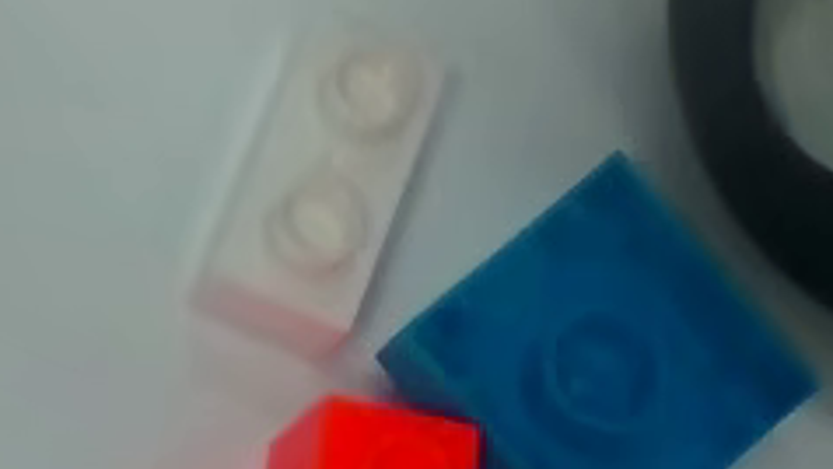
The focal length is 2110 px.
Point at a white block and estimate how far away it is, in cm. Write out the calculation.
Location: (313, 201)
Edges: (246, 157), (393, 213)
Span in the image = sqrt((393 - 246)**2 + (213 - 157)**2) = 157 px
Physical span ~ 1.6 cm
Depth = focal length * physical span / span in the image = 2110 * 1.6 / 157 = 21.5 cm
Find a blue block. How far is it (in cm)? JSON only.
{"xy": [617, 369], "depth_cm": 21.2}
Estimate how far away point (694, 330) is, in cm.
21.5
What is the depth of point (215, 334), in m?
0.217
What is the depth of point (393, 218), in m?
0.224
